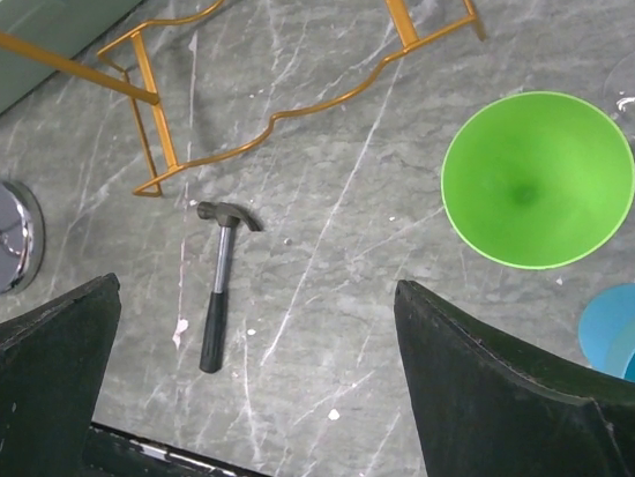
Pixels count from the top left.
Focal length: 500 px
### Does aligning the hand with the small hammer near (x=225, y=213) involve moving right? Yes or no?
No

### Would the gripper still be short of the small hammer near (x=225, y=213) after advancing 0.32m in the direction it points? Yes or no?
No

